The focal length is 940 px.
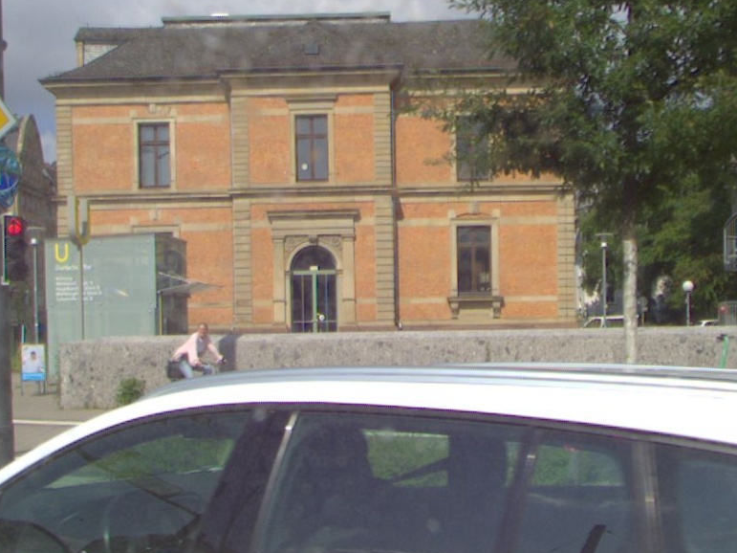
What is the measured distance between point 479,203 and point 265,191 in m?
8.22

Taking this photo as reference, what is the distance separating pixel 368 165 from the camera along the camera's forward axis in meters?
35.9

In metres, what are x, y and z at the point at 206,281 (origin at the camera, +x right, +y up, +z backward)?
(-6.29, -0.23, -36.45)

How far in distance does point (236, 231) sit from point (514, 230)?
35.1 ft

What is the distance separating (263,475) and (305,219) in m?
31.9

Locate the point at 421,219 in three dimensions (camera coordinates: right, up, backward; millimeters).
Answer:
(2020, 2090, -36492)

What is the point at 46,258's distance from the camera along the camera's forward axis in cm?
2761

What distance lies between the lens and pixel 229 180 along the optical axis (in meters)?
36.7

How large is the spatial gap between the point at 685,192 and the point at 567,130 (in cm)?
175

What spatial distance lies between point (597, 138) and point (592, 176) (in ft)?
0.96

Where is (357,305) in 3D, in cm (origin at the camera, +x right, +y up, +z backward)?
(-42, -110, -3555)

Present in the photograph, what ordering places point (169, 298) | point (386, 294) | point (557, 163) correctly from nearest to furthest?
point (557, 163)
point (169, 298)
point (386, 294)

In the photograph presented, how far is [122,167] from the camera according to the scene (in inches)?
1446

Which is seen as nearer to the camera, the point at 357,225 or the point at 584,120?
the point at 584,120

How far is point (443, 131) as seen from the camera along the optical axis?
7887mm

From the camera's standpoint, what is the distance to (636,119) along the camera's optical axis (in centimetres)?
764

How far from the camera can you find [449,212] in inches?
1437

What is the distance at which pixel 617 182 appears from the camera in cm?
761

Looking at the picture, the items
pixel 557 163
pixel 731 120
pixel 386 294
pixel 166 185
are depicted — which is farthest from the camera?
pixel 166 185

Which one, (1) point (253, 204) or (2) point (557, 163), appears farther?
(1) point (253, 204)

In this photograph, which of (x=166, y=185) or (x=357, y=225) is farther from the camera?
(x=166, y=185)

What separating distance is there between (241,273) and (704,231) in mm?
42078

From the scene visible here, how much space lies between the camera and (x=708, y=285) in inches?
1688
